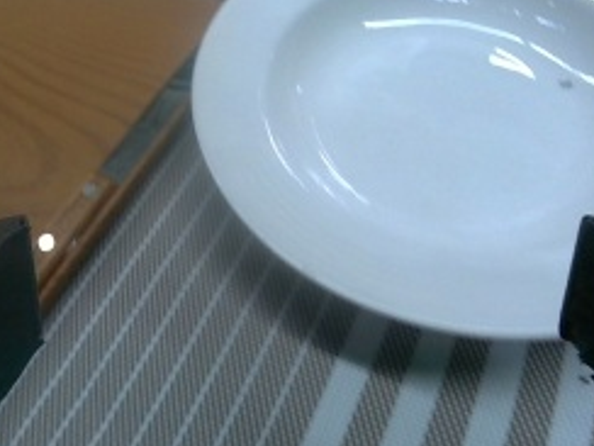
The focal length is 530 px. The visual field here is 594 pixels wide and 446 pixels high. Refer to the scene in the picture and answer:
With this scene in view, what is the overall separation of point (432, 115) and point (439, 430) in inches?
4.96

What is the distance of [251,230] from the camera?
0.181m

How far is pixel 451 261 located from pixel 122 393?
0.121m

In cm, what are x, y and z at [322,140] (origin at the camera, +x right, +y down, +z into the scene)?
(1.0, -3.5, 22.4)

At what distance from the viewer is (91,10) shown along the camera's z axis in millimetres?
281

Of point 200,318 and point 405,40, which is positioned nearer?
point 200,318

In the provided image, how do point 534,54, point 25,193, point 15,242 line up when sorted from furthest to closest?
point 534,54
point 25,193
point 15,242

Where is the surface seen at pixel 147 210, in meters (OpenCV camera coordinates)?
(-0.063, -0.005, 0.216)

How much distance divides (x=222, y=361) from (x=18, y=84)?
0.593 ft

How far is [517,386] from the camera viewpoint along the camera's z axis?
18.1cm

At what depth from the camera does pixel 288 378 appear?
7.17 inches

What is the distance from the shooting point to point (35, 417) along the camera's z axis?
175 mm

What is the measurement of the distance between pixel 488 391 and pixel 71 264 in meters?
0.156

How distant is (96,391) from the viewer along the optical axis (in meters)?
0.180

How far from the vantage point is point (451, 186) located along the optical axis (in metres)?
0.214

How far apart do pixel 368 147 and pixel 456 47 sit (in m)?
0.072

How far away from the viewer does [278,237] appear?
18.1cm

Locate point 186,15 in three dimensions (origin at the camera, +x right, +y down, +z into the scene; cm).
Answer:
(-6.0, -11.1, 27.5)

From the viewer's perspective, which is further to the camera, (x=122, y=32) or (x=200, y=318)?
(x=122, y=32)

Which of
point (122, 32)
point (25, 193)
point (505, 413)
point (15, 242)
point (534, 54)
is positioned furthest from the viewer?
point (122, 32)

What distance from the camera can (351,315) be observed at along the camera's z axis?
19.3cm

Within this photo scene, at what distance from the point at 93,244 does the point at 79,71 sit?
104mm

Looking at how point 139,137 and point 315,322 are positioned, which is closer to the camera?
point 315,322
